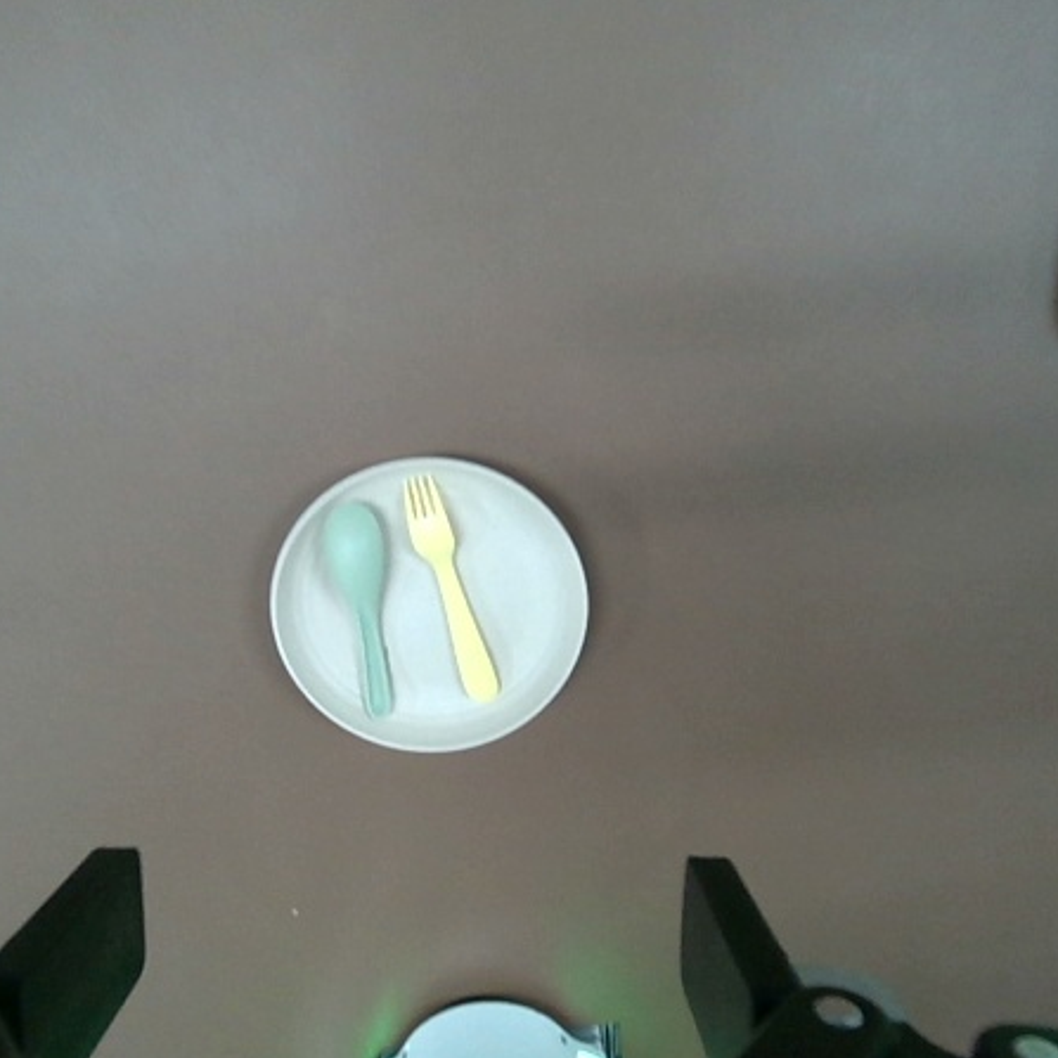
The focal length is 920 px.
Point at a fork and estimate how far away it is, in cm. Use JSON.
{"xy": [431, 533], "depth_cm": 57.0}
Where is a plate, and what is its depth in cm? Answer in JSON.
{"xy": [517, 552], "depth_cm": 58.7}
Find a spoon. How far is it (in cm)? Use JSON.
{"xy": [353, 529], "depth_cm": 56.3}
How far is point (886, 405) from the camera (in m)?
0.564
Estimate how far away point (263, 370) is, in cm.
54.7
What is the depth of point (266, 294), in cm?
53.2
